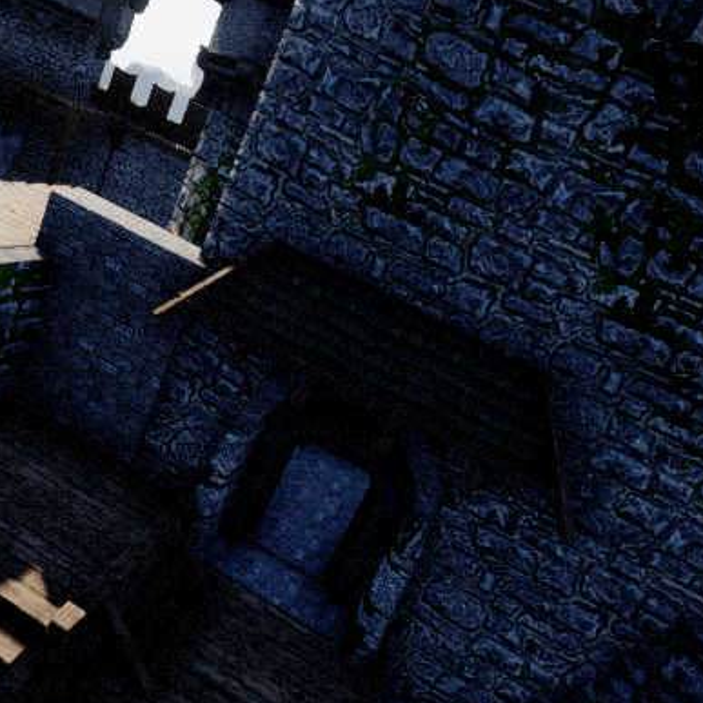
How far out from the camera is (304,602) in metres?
10.4

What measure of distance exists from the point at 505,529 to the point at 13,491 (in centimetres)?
725

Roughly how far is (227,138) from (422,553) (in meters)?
10.3

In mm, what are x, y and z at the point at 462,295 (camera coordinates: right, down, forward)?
(1522, -820, 8299)

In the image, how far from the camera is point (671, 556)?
8555 mm

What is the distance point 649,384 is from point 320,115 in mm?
5784

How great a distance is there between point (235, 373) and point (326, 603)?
14.8 ft

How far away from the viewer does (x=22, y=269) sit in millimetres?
8657

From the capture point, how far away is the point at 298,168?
8.33 m

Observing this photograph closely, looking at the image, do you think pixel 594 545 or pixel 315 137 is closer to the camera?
pixel 315 137

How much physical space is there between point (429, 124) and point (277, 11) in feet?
21.5

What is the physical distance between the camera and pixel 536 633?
920 centimetres

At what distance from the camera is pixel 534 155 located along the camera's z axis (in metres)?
7.71

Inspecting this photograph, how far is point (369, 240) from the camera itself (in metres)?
8.37

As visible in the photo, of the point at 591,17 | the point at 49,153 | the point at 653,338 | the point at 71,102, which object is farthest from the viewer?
the point at 49,153

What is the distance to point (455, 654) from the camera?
31.4ft

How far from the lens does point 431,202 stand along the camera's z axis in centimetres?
809

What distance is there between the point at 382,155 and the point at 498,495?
17.0ft

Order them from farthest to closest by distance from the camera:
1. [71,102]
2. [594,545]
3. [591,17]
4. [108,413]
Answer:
[71,102]
[108,413]
[594,545]
[591,17]

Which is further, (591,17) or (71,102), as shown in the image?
(71,102)

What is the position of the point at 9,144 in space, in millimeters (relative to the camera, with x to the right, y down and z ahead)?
(-13059, -7918, 20689)

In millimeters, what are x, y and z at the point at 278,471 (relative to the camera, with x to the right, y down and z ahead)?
(-1402, 2202, 10936)

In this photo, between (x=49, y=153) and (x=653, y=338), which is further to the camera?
(x=49, y=153)
